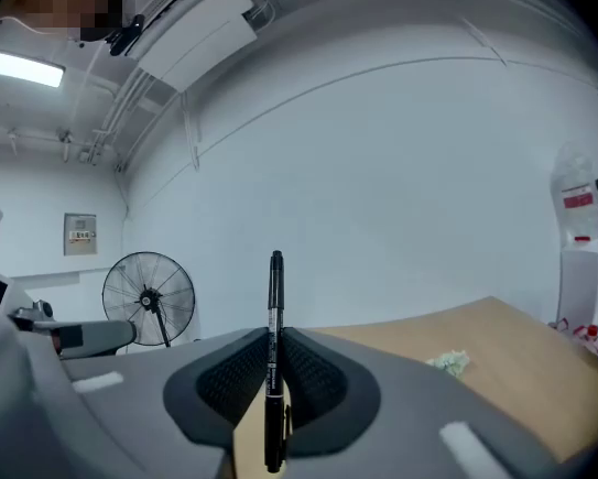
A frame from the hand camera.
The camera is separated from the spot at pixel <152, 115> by 135.4cm.
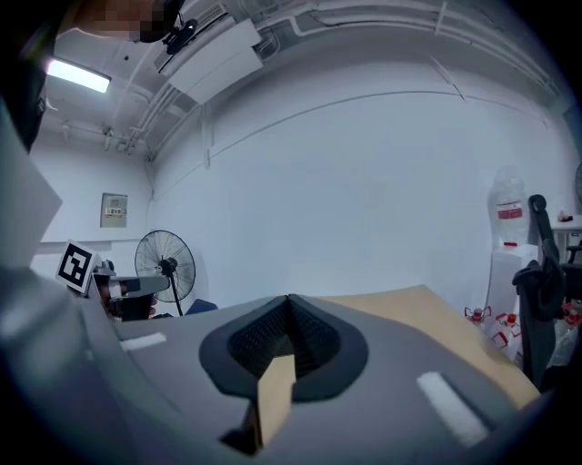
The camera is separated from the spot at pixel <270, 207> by 103.6cm.
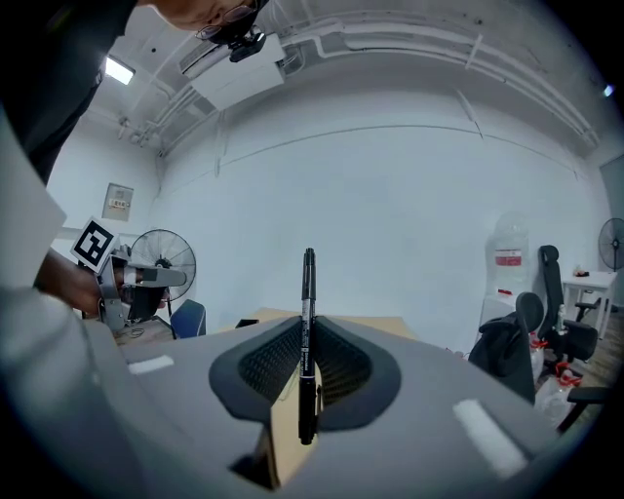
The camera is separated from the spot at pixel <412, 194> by 85.5cm.
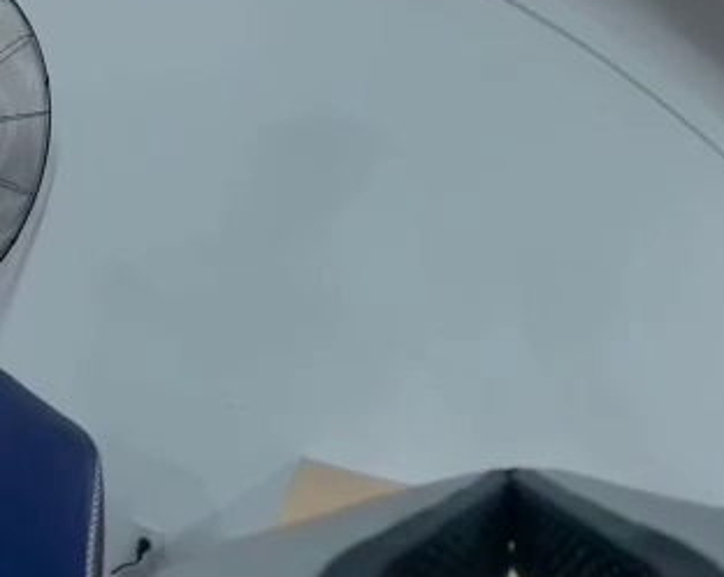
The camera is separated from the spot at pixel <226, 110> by 87.4cm.
